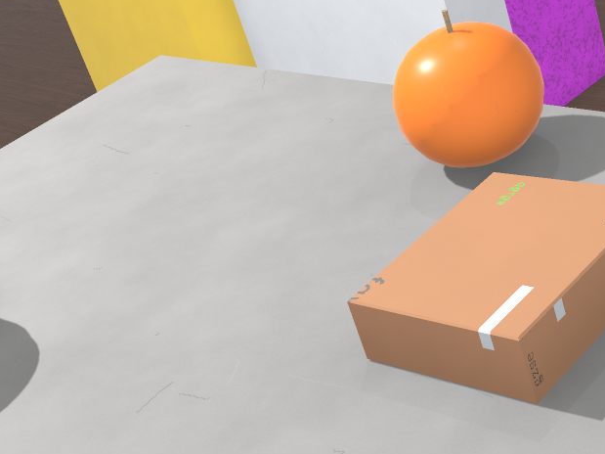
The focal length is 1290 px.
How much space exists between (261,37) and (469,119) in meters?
1.41

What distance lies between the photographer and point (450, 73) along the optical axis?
547 millimetres

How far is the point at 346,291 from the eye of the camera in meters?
0.52

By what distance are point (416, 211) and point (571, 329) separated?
14.5 centimetres

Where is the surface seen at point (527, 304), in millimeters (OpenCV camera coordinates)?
(74, 26, 425)

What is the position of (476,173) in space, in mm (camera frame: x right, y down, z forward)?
(78, -24, 577)

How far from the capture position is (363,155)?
63.2cm

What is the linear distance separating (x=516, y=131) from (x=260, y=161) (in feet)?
0.52

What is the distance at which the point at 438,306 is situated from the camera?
441 millimetres

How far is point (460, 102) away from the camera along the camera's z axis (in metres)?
0.55

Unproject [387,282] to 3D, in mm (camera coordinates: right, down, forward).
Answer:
(31, 20, 465)

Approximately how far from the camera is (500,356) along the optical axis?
42.1 cm

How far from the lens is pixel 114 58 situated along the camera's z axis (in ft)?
6.94

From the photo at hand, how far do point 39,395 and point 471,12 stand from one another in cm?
118.2

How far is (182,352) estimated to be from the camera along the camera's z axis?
20.58 inches

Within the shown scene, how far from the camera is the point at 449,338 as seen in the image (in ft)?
1.43

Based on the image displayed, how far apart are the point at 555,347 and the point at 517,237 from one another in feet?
0.18

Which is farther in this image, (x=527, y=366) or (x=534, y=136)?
(x=534, y=136)

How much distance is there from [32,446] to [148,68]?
0.41m
